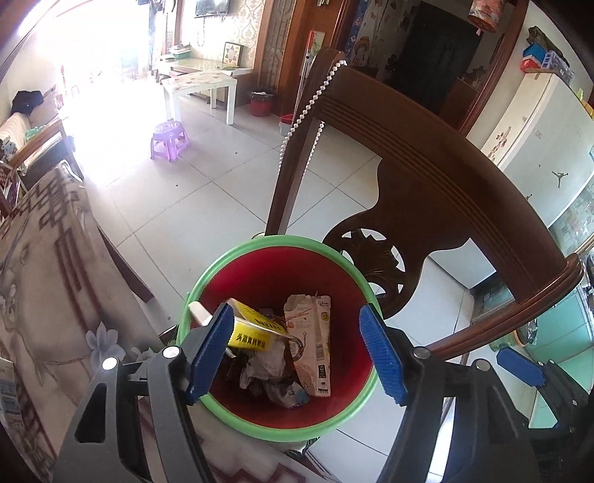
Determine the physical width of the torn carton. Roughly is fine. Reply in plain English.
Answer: The span of the torn carton from edge to edge is 2in.
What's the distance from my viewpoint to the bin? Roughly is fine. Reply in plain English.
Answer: In camera coordinates, the bin has a depth of 7in.
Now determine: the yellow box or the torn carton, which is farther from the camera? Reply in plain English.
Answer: Of the yellow box and the torn carton, the one sitting further away is the torn carton.
